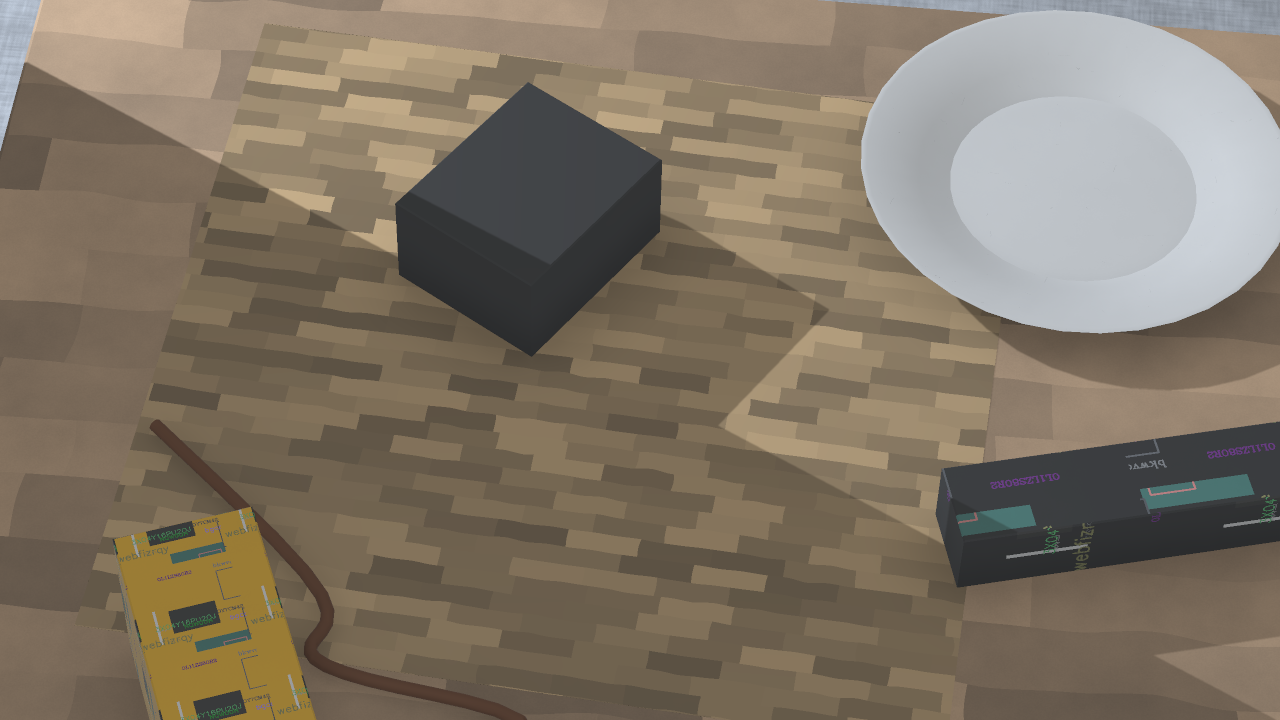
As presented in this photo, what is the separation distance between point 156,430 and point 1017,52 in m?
0.526

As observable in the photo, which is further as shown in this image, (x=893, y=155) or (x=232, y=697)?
(x=893, y=155)

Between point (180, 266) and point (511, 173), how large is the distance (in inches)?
7.31

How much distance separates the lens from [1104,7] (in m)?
3.318

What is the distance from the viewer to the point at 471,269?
184.8cm

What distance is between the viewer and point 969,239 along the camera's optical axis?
1915mm

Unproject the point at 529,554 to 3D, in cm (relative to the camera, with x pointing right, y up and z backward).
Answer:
(-5.5, -9.7, -178.8)

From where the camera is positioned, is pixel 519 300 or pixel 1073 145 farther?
pixel 1073 145

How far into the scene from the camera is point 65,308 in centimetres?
188.2

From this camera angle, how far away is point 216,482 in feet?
5.918

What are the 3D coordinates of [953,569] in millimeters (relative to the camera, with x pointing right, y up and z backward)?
(155, -104, -1781)

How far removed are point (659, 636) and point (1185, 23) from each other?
168.5 centimetres

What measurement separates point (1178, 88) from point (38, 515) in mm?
664

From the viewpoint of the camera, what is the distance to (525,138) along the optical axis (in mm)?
1883

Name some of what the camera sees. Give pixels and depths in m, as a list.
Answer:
- plate [1075,171]: 1.949 m

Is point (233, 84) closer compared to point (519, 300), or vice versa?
point (519, 300)

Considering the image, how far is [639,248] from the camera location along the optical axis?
1910 millimetres

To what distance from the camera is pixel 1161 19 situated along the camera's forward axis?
3309mm
